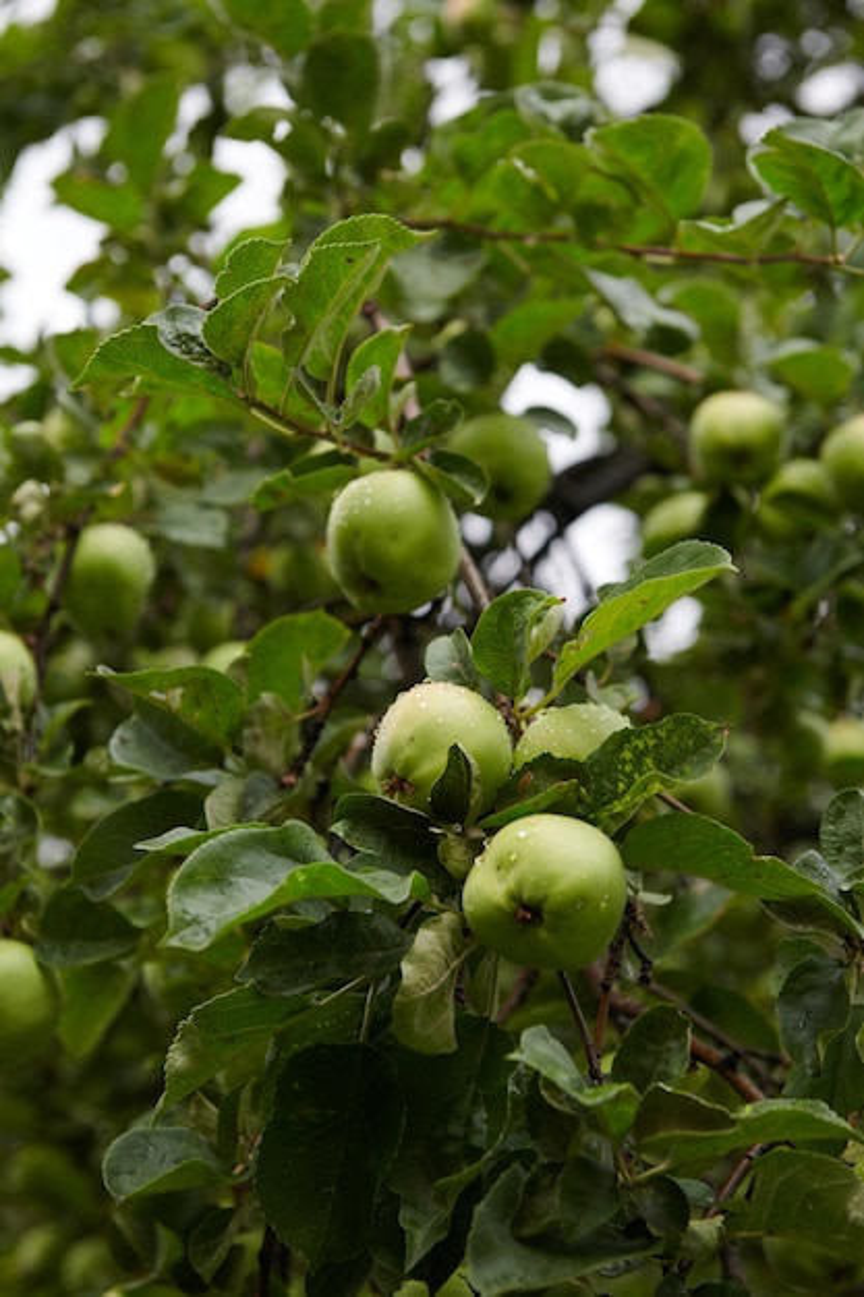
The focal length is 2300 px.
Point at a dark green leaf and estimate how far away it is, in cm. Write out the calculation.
Location: (328, 1148)
Edges: (311, 1264), (349, 1045)
Size in pixels = sqrt((349 - 311)^2 + (1264 - 1045)^2) = 222 px
True size ≈ 9.0 cm
Depth = focal length * true size / size in pixels = 2300 * 9.0 / 222 = 93.2 cm
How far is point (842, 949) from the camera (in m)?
0.97
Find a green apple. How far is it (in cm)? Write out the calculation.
Location: (545, 891)
Edges: (465, 912), (624, 873)
Size in pixels = sqrt((624 - 465)^2 + (912 - 873)^2) = 164 px
True size ≈ 6.2 cm
Depth = focal length * true size / size in pixels = 2300 * 6.2 / 164 = 87.0 cm
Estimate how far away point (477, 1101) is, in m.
0.93
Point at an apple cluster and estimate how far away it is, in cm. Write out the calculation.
Location: (529, 854)
Edges: (425, 682), (595, 958)
Size in pixels = sqrt((595 - 425)^2 + (958 - 682)^2) = 324 px
True size ≈ 12.4 cm
Depth = focal length * true size / size in pixels = 2300 * 12.4 / 324 = 88.0 cm
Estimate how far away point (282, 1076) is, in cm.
94.0
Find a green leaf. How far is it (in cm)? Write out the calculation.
Location: (262, 881)
Edges: (168, 896), (415, 879)
Size in pixels = sqrt((415 - 168)^2 + (896 - 879)^2) = 248 px
True size ≈ 9.2 cm
Depth = focal length * true size / size in pixels = 2300 * 9.2 / 248 = 85.3 cm
